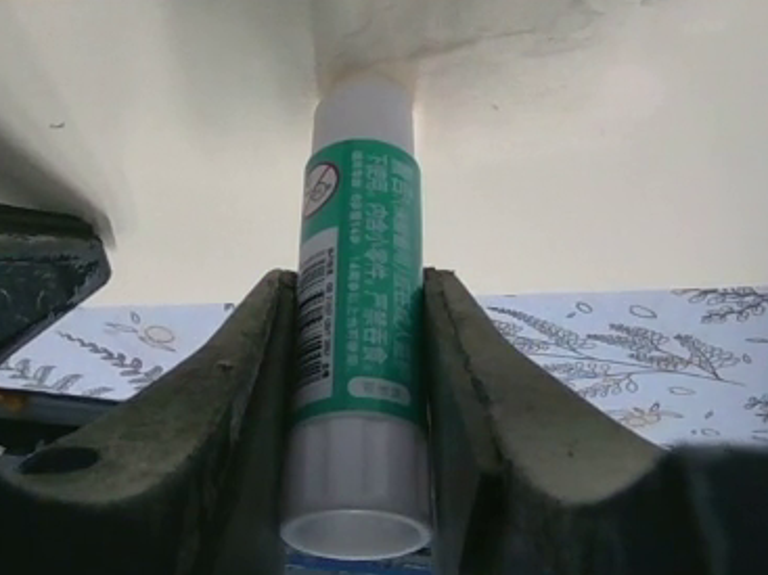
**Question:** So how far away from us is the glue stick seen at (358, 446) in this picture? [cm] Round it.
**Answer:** 11cm

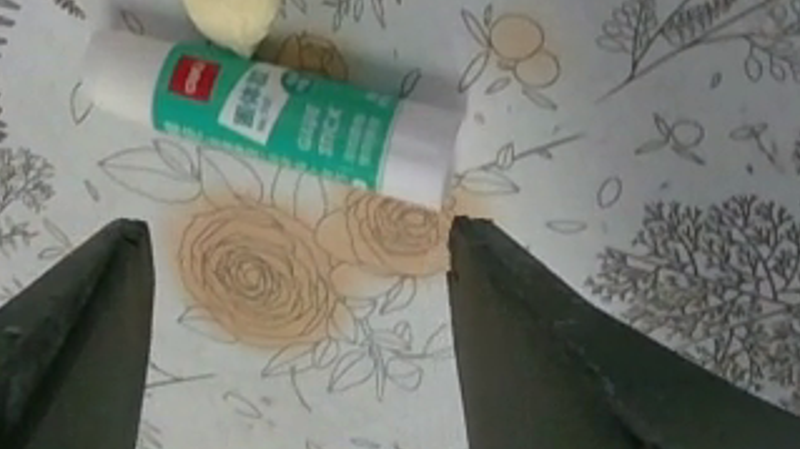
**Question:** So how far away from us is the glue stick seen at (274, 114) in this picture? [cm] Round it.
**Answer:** 21cm

